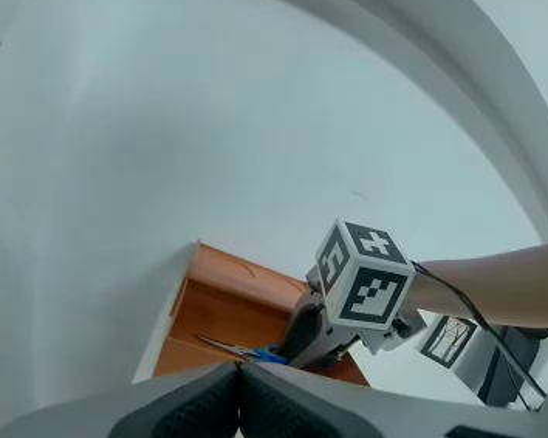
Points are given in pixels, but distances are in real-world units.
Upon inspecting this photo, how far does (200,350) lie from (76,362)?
50.7cm

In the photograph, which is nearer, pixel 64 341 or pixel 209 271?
pixel 209 271

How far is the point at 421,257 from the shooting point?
565mm

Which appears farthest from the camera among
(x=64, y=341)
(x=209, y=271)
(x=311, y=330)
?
(x=64, y=341)

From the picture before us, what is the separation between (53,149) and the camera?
324 mm

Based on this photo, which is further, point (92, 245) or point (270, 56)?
point (270, 56)

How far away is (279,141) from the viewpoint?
443 mm

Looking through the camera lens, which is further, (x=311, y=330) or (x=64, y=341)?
(x=64, y=341)

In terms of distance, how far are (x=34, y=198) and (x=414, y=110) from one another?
82.3 centimetres

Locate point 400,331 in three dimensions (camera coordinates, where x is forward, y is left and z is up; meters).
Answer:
(0.225, -0.140, -0.117)

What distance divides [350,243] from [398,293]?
0.06 m

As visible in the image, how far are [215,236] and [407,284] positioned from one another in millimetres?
336

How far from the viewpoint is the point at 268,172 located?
445mm

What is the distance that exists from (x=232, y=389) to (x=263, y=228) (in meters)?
0.37

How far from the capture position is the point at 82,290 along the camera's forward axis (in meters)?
0.38

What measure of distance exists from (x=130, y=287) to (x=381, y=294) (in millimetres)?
443

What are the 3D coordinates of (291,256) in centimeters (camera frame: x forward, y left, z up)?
(47.7, -3.7, -7.6)

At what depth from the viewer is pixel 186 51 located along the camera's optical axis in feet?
1.25

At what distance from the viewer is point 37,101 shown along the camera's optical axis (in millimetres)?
250

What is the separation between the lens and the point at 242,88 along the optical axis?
0.41 metres

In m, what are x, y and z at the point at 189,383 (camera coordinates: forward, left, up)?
(0.074, 0.032, -0.064)

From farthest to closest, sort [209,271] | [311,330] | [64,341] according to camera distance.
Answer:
[64,341], [209,271], [311,330]

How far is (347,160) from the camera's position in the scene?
48.0cm
